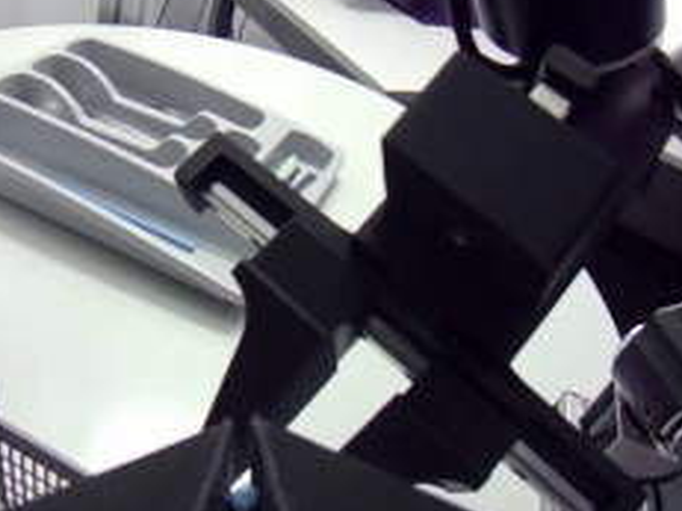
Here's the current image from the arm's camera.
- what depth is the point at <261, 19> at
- 1.329 m
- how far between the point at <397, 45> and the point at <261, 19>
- 0.320 m
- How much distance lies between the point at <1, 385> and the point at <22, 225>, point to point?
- 0.179 m
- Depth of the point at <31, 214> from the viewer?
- 0.562 m
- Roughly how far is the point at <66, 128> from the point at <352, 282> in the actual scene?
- 0.509 m
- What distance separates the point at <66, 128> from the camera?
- 0.587 m
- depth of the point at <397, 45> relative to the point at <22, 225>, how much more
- 0.644 m
